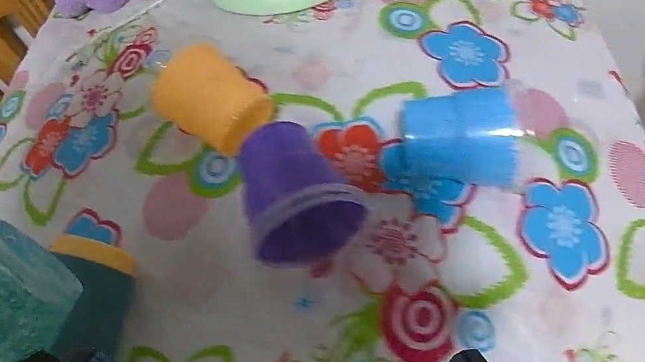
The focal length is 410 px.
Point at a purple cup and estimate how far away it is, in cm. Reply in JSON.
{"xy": [293, 195], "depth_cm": 20.3}
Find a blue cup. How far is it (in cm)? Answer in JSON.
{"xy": [465, 136], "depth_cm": 21.7}
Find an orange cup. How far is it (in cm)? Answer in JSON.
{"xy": [198, 91], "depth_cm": 26.4}
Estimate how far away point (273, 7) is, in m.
0.359
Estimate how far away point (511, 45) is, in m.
0.301
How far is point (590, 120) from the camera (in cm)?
26.1
